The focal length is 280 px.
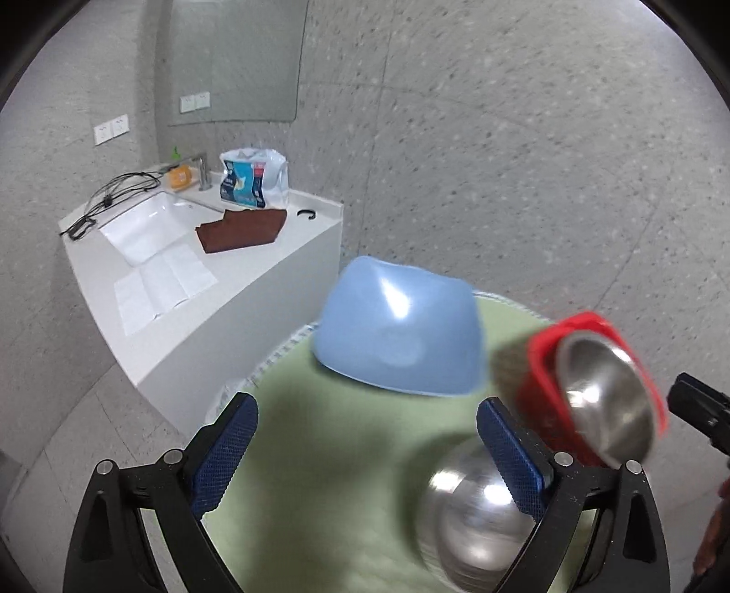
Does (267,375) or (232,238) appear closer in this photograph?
(267,375)

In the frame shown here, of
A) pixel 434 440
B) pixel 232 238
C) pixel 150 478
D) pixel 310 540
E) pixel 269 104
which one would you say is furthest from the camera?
pixel 232 238

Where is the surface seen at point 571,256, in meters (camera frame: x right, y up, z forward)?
(0.350, 0.100, 0.374)

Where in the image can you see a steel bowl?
[607, 397]

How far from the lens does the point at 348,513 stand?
0.666ft

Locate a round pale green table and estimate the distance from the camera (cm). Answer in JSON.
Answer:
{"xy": [320, 479], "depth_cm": 22.1}

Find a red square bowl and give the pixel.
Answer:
(543, 402)

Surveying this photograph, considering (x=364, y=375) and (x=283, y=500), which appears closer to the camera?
(x=283, y=500)

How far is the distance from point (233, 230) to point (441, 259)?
0.48 meters

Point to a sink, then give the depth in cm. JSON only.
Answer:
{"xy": [142, 228], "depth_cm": 67.4}

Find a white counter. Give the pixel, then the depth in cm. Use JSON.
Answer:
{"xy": [256, 283], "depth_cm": 51.6}

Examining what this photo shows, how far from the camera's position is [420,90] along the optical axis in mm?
329

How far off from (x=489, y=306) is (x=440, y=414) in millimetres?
211

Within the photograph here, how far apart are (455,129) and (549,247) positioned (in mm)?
247

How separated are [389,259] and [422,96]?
333mm

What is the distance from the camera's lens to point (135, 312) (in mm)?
450

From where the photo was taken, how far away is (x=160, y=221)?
709 millimetres

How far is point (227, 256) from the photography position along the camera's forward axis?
56.3 centimetres

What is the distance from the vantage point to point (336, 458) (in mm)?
238

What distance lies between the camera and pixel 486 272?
1.586 feet

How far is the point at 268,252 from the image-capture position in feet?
1.83

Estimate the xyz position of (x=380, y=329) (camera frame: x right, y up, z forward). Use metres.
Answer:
(0.019, -0.017, 0.348)

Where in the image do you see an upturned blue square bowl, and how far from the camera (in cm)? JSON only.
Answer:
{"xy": [399, 326], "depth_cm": 35.6}
